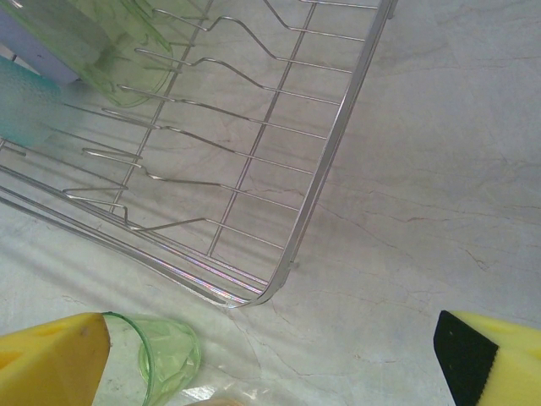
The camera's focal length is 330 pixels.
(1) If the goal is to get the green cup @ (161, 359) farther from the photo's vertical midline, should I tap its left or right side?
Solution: Right.
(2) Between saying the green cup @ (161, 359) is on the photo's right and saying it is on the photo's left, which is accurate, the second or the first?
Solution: The second.
